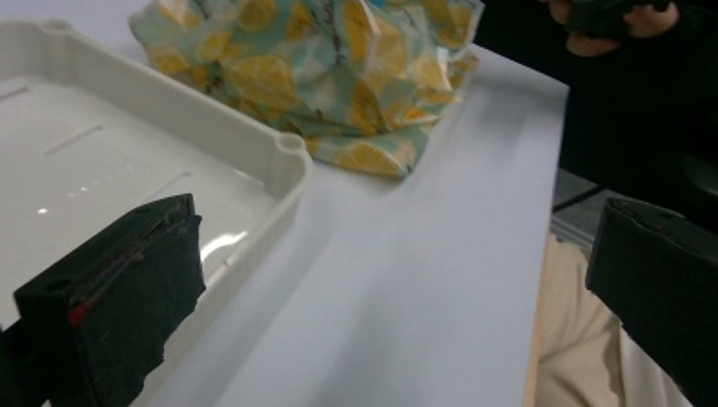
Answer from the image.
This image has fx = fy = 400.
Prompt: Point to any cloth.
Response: (336, 61)

